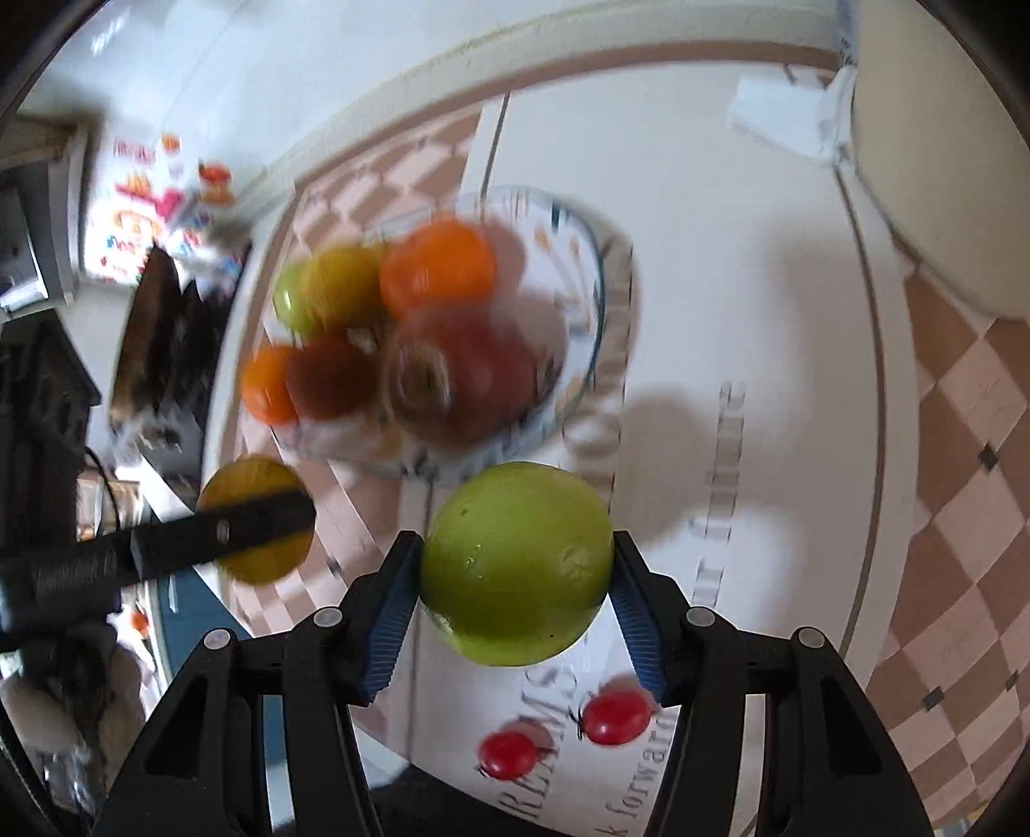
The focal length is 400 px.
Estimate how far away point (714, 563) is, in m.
0.152
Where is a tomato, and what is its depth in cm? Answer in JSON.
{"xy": [509, 756], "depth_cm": 15.7}
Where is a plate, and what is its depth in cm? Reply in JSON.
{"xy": [545, 248], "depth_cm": 19.2}
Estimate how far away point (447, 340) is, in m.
0.147
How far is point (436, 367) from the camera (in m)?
0.149
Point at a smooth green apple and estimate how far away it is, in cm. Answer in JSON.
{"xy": [516, 556], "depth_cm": 9.6}
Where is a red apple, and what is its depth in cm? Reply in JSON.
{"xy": [459, 367], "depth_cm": 14.8}
